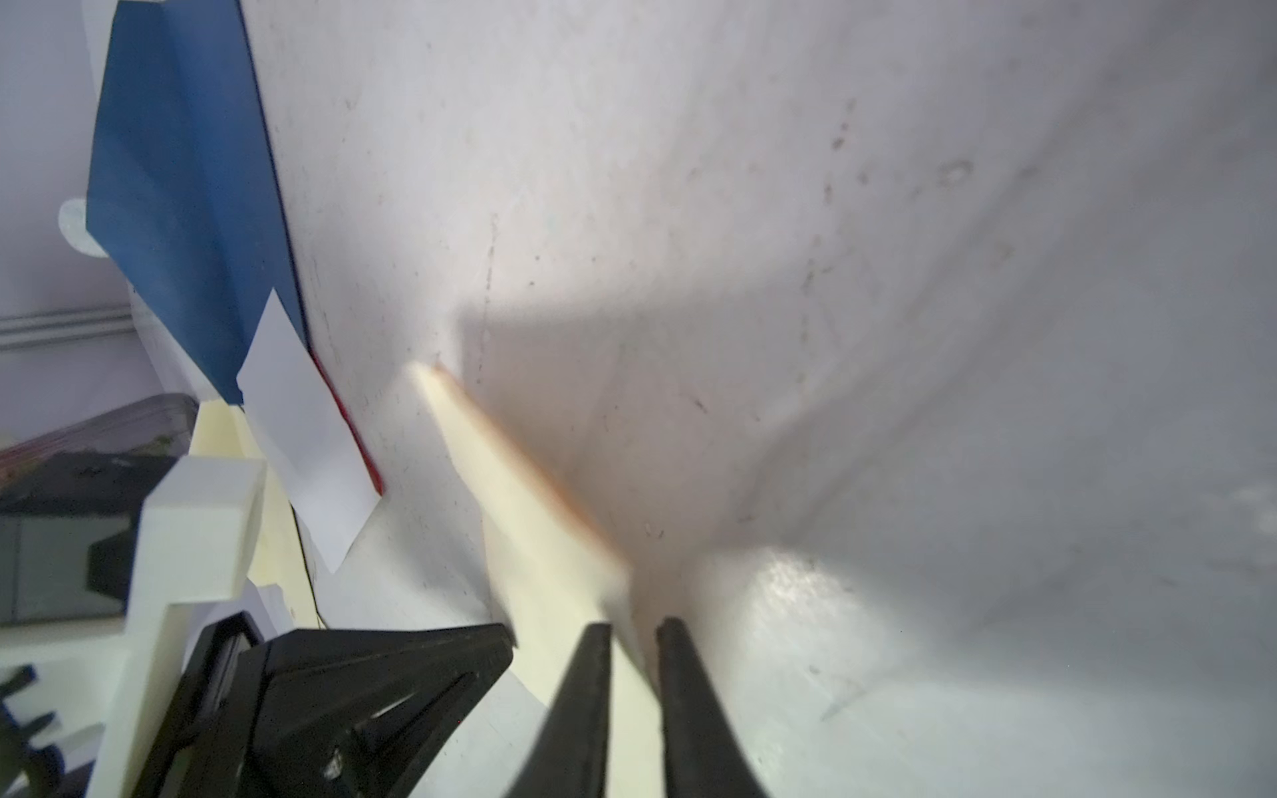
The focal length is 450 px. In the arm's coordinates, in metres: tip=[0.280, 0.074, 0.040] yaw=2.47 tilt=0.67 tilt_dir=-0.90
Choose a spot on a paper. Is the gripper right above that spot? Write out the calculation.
Paper: at (273, 361)
Spot straight below the gripper: (701, 567)
Offset right in the picture ≈ -0.283 m
Offset up in the picture ≈ 0.007 m
Picture right, in the arm's axes = (cos(yaw), sin(yaw)) = (cos(2.47), sin(2.47)) = (-0.783, 0.622)
Picture up, in the arm's axes = (-sin(yaw), cos(yaw)) = (-0.622, -0.783)
Move = offset right · picture right + offset up · picture up = -0.283 · (-0.783, 0.622) + 0.007 · (-0.622, -0.783) = (0.217, -0.182) m
New position = tip + move = (0.280, 0.074) + (0.217, -0.182) = (0.497, -0.108) m
Distance to move = √(0.217² + (-0.182)²) = 0.283 m
Lined up (within 0.02 m)? 0.283 ≥ 0.02, so no
